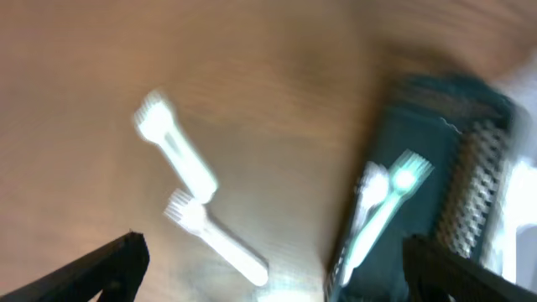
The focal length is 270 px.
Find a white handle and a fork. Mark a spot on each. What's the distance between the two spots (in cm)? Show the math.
White handle: pixel (241, 258), depth ≈ 35.7 cm
Fork: pixel (185, 212), depth ≈ 36.2 cm
Gap in the image plane ≈ 9.5 cm
Depth gap = 36.2 - 35.7 = 0.5 cm
Total distance = √(gap in the image plane² + depth gap²) = √(9.5² + 0.5²) = 9.5 cm
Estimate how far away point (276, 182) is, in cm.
35.6
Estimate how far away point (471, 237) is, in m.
0.312
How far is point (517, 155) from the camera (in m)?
0.288
